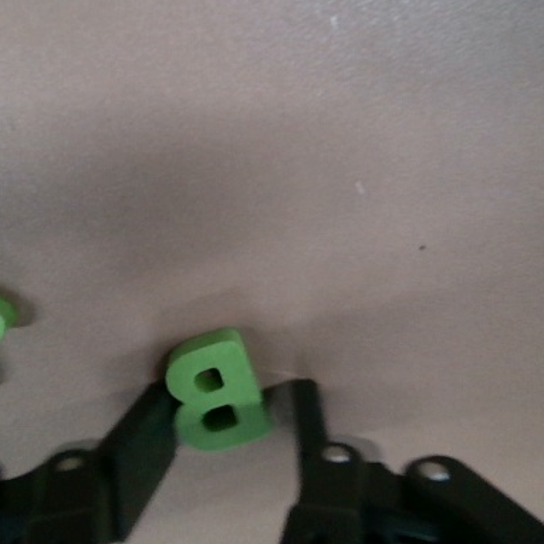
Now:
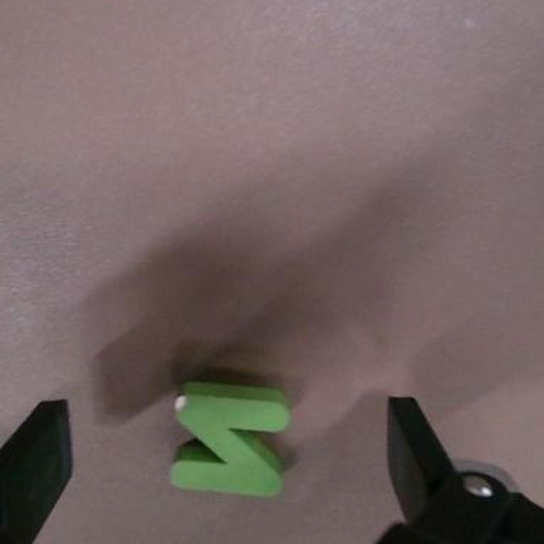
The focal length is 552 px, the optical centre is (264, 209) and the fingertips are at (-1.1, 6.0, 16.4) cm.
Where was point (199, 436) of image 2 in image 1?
out of view
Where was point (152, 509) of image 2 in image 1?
out of view
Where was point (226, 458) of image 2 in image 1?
out of view
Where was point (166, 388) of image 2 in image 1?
out of view
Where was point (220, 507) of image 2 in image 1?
out of view
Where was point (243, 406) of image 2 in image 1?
out of view
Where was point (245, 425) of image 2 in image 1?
out of view
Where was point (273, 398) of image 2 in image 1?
out of view
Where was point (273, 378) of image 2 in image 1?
[6, 289]
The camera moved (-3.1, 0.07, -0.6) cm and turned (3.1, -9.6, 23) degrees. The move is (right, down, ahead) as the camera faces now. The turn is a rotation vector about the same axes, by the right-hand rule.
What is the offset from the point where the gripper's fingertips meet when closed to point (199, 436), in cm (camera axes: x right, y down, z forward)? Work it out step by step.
Same point in image 1: out of view, so can't triangulate
Depth by eye ≈ 15.2 cm
Right of the camera = (x - centre x) * depth / focal length = (199 - 264) * 15.2 / 552 = -1.8 cm
Down from the camera = (y - centre y) * depth / focal length = (436 - 209) * 15.2 / 552 = 6.3 cm
Offset = (right, down, depth) - fingertips = (-1.8, 6.3, 15.2) - (-1.1, 6.0, 16.4) = (-0.7, 0.3, -1.2) cm
Would the fingertips close on that exact spot? yes
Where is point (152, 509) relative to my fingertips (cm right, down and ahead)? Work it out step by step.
Same point in image 1: out of view, so can't triangulate
Depth by eye ≈ 16.8 cm
Right of the camera = (x - centre x) * depth / focal length = (152 - 264) * 16.8 / 552 = -3.4 cm
Down from the camera = (y - centre y) * depth / focal length = (509 - 209) * 16.8 / 552 = 9.1 cm
Offset = (right, down, depth) - fingertips = (-3.4, 9.1, 16.8) - (-1.1, 6.0, 16.4) = (-2.3, 3.1, 0.4) cm
Would the fingertips close on that exact spot? no
